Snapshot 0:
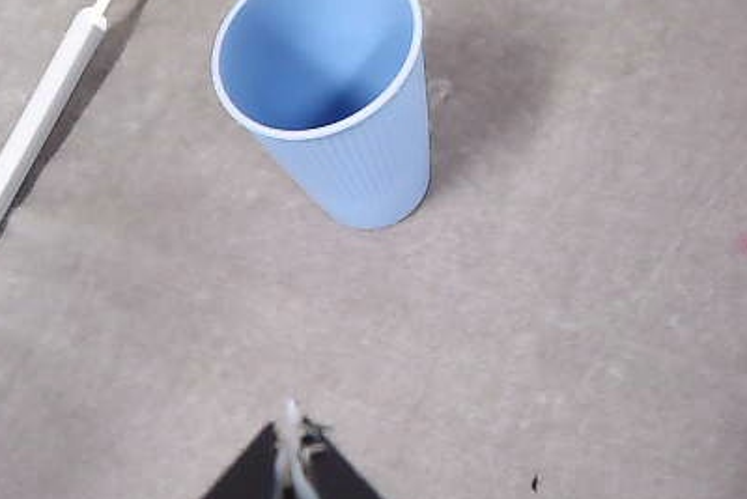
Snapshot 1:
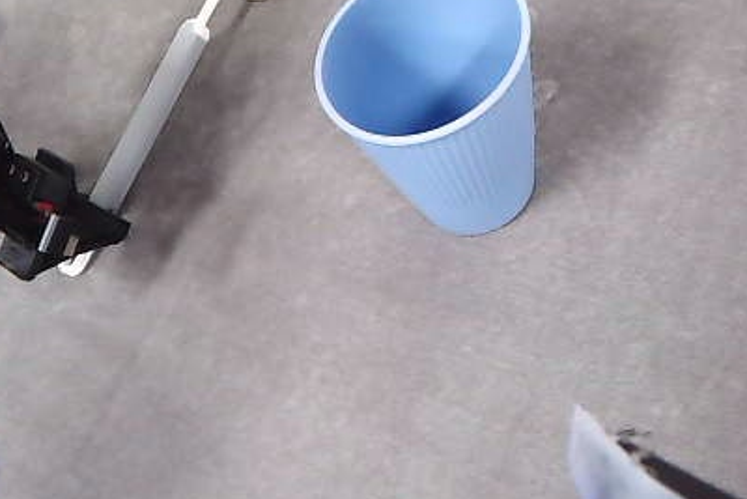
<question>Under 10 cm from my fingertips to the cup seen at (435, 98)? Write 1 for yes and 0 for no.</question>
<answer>0</answer>
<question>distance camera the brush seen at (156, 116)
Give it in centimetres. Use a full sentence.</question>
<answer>From where the picture was taken, the brush seen at (156, 116) is about 49.0 cm away.</answer>
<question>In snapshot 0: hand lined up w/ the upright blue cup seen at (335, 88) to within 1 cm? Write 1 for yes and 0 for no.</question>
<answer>0</answer>
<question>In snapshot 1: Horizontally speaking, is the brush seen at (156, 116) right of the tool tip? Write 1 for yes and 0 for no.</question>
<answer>0</answer>
